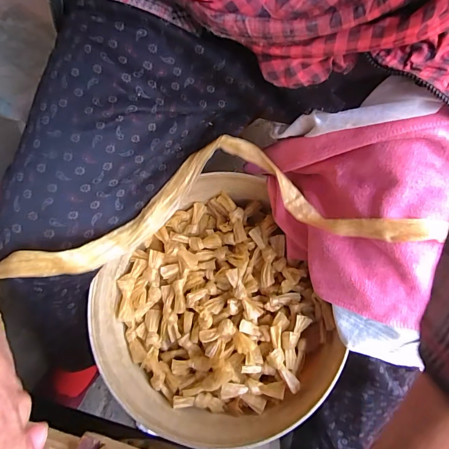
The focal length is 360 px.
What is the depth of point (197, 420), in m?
0.391
